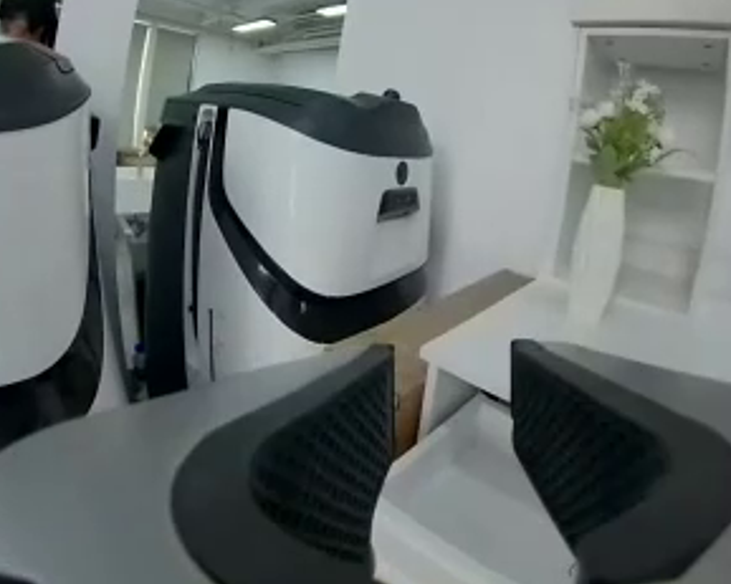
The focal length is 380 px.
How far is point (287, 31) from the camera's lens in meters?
4.552

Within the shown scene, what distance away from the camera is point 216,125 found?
29.25 inches

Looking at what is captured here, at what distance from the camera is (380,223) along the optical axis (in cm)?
81.1

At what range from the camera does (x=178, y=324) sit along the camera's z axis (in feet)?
3.112

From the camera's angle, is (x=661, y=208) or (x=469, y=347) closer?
(x=469, y=347)

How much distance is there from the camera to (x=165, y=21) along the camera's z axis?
453.6 centimetres

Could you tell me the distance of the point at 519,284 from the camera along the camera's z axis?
88.9cm

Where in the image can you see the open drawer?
[471,534]

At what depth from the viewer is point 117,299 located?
120.0 cm

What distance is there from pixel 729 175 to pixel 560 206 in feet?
1.325

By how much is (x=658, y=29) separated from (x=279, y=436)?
73.5 centimetres

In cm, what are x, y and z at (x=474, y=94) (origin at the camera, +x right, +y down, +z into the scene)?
(29.5, -54.8, 94.4)

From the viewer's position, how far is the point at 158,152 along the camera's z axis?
2.924 ft

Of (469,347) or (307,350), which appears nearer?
(469,347)

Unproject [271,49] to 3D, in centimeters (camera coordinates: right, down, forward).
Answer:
(-150.7, -333.7, 480.2)

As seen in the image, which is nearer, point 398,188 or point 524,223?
point 398,188

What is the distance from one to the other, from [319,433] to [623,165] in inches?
21.25

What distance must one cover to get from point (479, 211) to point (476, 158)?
153 mm
